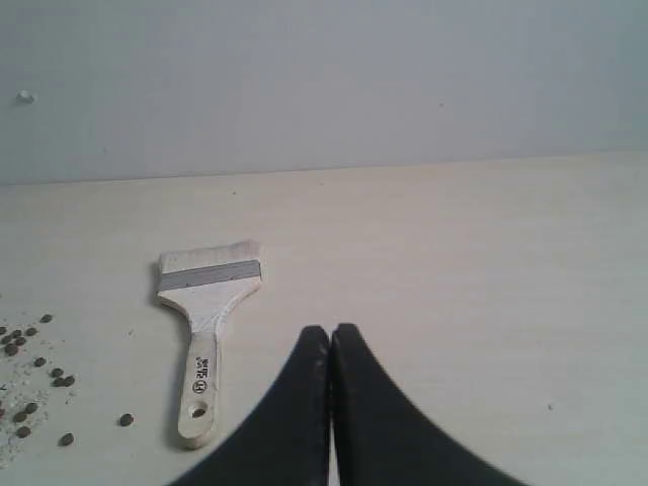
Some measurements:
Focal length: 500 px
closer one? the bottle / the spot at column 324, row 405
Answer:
bottle not found
Point to a paint brush, then give the depth in centimetres.
Answer:
column 208, row 305, 44.9 cm
I want to know how far the spot at column 289, row 105 is from the spot at column 100, row 64. Answer in centimetres. Just the number.
Answer:
24.1
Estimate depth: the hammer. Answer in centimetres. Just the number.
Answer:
not in the image
